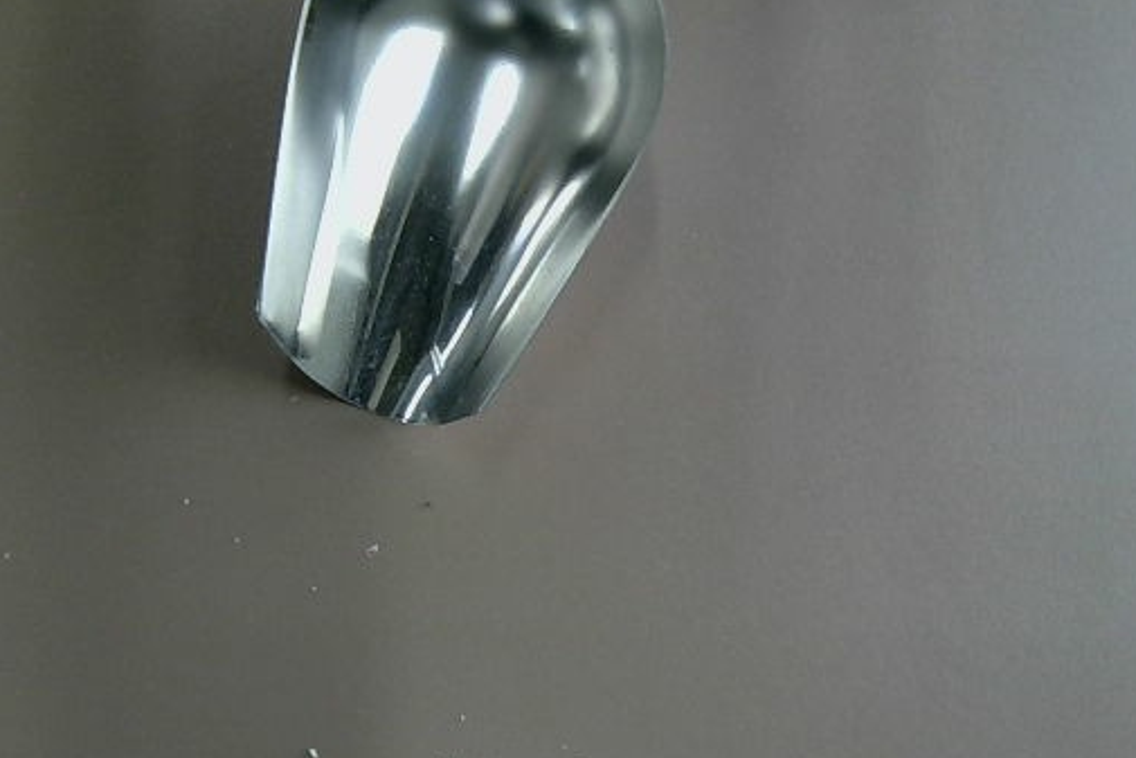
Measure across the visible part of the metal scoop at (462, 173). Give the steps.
Real size ≈ 9.2 cm
Endpoints: (278, 149), (619, 195)
Apparent size = √((619 − 278)² + (195 − 149)²) = 344 px
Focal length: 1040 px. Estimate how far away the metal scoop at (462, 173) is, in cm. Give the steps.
Depth = focal length × real size / apparent size = 1040 × 9.2 / 344 = 27.8 cm
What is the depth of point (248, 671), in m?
0.31
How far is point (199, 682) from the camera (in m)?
0.31
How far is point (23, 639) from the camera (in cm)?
30.4
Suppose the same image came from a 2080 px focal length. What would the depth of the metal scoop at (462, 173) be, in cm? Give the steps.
Depth = focal length × real size / apparent size = 2080 × 9.2 / 344 = 55.6 cm
